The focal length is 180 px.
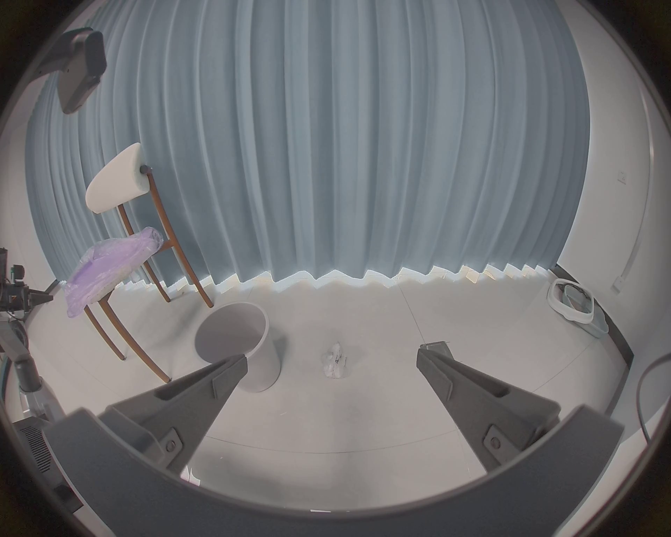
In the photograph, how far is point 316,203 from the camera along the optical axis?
70.2cm

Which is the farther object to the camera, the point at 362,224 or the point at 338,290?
the point at 338,290

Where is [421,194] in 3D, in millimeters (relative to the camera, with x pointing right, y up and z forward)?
(381, 325, 705)

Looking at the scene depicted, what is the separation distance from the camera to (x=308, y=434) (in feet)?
1.258

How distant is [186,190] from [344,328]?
0.895 m

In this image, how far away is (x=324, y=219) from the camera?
2.517ft

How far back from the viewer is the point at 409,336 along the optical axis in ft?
2.091

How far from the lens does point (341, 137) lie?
594 millimetres

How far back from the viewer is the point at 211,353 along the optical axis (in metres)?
0.427

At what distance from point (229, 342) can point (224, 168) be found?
66.3cm

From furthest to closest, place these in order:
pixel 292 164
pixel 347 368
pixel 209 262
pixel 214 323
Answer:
1. pixel 209 262
2. pixel 292 164
3. pixel 347 368
4. pixel 214 323

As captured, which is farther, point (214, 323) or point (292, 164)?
point (292, 164)

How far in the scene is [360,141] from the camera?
557 millimetres

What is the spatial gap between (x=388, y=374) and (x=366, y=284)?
1.532 feet

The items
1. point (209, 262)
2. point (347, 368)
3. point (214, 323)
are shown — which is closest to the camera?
point (214, 323)

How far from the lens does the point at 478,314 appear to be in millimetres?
684

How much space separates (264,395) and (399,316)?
589 mm

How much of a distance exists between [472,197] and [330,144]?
2.172 feet

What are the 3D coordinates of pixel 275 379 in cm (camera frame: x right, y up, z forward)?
(-18.6, -35.0, 50.6)

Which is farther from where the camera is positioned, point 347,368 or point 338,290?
point 338,290

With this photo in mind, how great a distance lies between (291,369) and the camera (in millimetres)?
550

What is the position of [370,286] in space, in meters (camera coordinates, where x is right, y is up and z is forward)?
(0.181, -0.087, 0.886)

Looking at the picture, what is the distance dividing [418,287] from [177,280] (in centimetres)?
137.9
